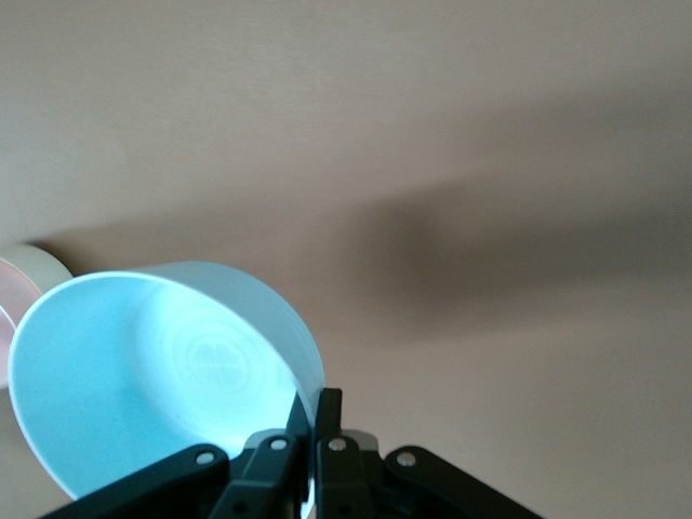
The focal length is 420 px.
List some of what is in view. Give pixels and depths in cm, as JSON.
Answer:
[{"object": "white bowl", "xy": [38, 269], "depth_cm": 37.9}, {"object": "blue bowl", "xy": [152, 378], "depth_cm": 19.0}]

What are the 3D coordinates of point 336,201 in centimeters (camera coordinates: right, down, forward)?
(-0.9, -4.5, 31.7)

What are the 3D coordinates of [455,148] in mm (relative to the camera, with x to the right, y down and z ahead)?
(72, -76, 283)

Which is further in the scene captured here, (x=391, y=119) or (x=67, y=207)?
(x=67, y=207)

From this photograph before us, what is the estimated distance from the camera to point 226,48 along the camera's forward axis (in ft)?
0.957

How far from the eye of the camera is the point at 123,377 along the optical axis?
184 millimetres

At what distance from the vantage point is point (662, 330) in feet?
0.974

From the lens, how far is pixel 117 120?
333 millimetres

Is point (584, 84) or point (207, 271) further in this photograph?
point (584, 84)

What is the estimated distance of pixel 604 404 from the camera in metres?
0.330

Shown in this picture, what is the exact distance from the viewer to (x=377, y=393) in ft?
1.242

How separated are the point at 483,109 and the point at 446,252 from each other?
0.102m

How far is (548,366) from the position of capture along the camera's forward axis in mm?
329

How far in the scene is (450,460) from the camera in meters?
0.390

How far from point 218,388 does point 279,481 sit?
0.336ft

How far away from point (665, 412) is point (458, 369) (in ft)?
0.518

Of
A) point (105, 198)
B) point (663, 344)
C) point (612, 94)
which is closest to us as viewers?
point (612, 94)

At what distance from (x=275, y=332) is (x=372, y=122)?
19.7 centimetres
